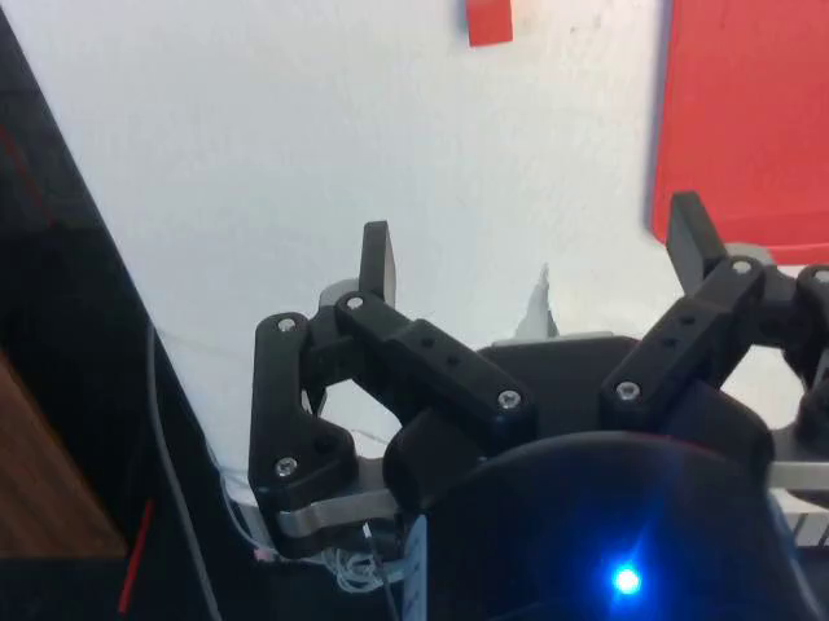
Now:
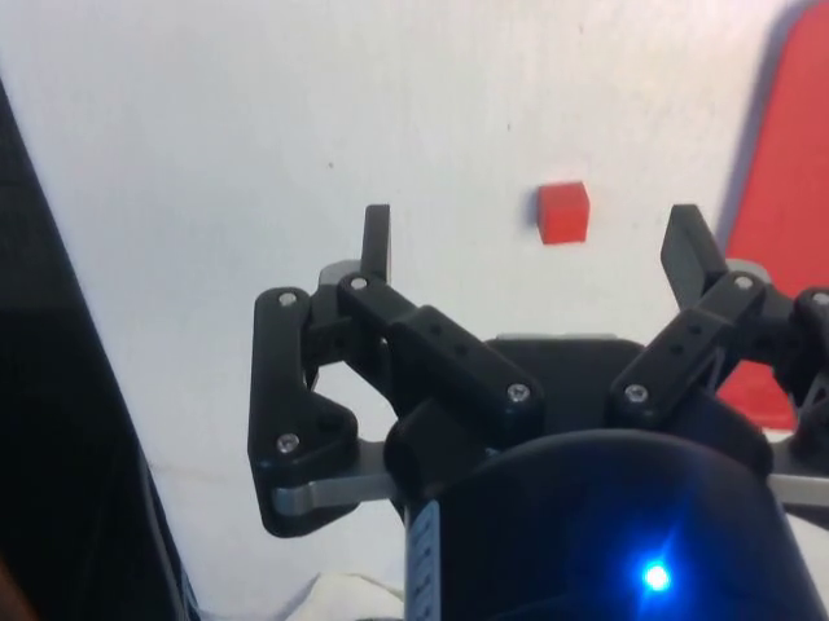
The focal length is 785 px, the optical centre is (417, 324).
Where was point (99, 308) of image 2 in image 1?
[72, 144]
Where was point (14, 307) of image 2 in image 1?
[92, 232]
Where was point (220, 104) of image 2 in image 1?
out of view
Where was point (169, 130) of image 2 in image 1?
out of view
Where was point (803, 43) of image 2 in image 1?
out of view
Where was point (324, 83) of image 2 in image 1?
out of view
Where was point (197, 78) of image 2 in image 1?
out of view
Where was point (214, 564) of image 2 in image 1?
[227, 424]
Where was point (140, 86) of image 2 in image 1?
out of view
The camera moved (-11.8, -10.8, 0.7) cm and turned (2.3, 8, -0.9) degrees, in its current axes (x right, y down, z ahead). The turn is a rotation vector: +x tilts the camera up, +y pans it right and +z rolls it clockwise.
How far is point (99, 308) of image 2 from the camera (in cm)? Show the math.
In image 1: (72, 144)
Lens distortion: small
With the camera's turn undone = (72, 144) rotated by (-2.3, -8, 0.9) degrees = (-61, 158)
Shift in x = -61 - 99 = -160 px
Pixels from centre = -61 - 417 = -478 px
Depth = (focal length * move right - pixels from centre * move ahead) / shift = (785 * (-11.8) - (-478) * 0.7) / (-160) = (-9263 - (-334.6)) / (-160) = -8928.4 / (-160) = 55.8 cm
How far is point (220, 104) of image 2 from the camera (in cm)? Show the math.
In image 1: out of view, so can't triangulate
Depth by eye ~ 46.7 cm
